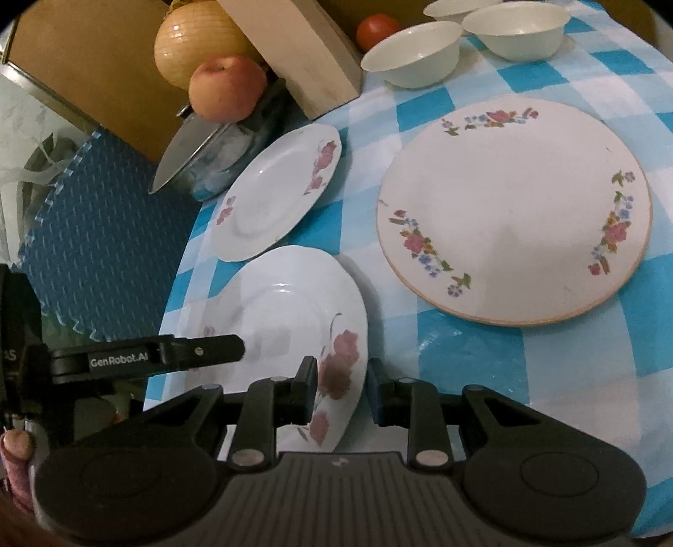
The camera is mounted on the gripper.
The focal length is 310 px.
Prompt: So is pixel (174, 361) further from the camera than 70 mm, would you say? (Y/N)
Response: Y

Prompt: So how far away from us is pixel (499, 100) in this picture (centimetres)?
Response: 18.2 cm

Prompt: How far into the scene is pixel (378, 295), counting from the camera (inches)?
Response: 7.6 in

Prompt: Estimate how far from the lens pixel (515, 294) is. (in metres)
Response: 0.134 m

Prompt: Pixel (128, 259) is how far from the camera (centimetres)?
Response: 64.8 cm

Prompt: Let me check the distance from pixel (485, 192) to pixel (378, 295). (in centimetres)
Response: 9.3 cm

